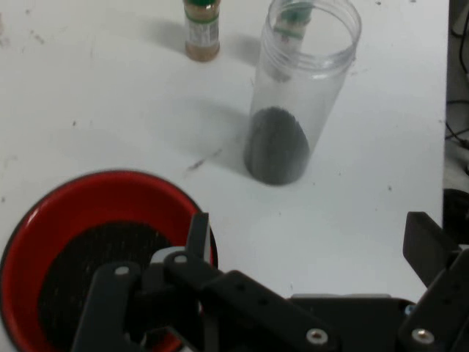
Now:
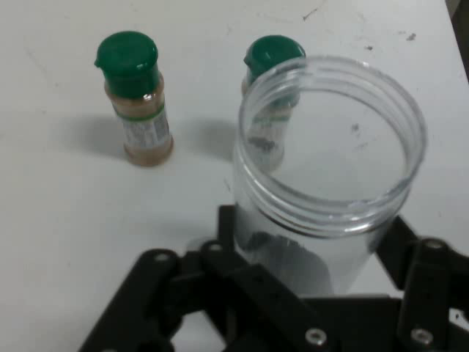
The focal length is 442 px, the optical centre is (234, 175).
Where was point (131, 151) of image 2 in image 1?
[190, 47]
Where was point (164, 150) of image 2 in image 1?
[213, 51]
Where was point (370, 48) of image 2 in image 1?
[379, 4]
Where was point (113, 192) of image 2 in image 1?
[173, 74]
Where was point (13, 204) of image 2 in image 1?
[107, 70]
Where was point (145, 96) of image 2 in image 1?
[207, 6]
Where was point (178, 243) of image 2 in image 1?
[212, 113]
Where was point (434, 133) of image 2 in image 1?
[409, 72]
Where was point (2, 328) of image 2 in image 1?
[95, 142]
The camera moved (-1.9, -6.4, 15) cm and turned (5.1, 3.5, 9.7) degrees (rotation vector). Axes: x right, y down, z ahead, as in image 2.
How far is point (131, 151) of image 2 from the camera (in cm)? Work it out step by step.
Same point in image 1: (190, 47)
Lens distortion: small
Without the rotation = (190, 47) rotated by (-5.1, -3.5, -9.7) degrees = (146, 99)
Disparity in y = 99 - 151 = -52 px
Pixels from centre = 99 - 175 = -76 px
Depth = (focal length · move down - pixels from centre · move ahead) / disparity = (442 · (-6.4) - (-76) · 15) / (-52) = (-2828.8 - (-1140)) / (-52) = -1688.8 / (-52) = 32.5 cm
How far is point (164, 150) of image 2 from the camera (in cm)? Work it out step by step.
Same point in image 1: (213, 51)
Lens distortion: small
Without the rotation = (213, 51) rotated by (-5.1, -3.5, -9.7) degrees = (170, 99)
Disparity in y = 99 - 150 = -51 px
Pixels from centre = 99 - 175 = -76 px
Depth = (focal length · move down - pixels from centre · move ahead) / disparity = (442 · (-6.4) - (-76) · 15) / (-51) = (-2828.8 - (-1140)) / (-51) = -1688.8 / (-51) = 33.1 cm
